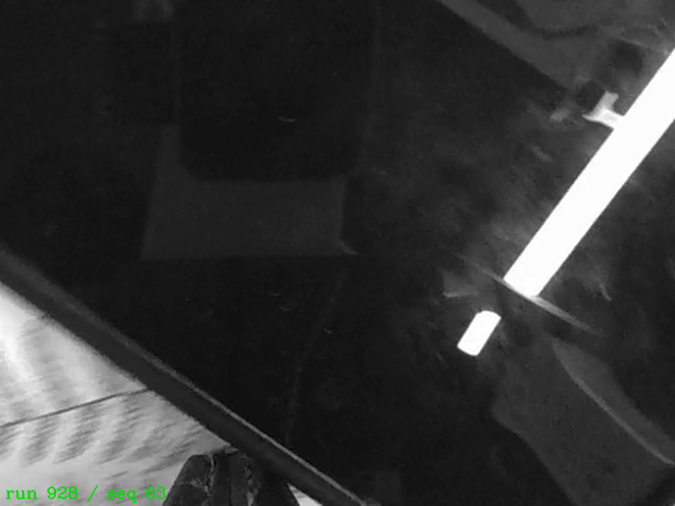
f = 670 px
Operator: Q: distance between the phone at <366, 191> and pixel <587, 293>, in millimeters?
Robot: Approximately 31 mm.
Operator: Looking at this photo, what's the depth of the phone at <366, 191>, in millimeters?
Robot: Approximately 84 mm.
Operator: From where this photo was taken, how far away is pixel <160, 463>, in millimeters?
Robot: Approximately 94 mm.
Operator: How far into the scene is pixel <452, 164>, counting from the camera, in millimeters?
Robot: Approximately 85 mm.
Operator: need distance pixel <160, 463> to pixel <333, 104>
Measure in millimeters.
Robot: Approximately 56 mm.
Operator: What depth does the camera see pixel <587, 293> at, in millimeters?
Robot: Approximately 90 mm.
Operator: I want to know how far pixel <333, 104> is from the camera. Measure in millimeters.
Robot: Approximately 81 mm.
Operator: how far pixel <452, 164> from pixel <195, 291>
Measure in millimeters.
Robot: Approximately 35 mm.
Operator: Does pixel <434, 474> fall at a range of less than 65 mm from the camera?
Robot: No.
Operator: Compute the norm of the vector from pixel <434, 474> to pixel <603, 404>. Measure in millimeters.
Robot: Approximately 23 mm.
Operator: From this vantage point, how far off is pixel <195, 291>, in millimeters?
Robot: Approximately 83 mm.
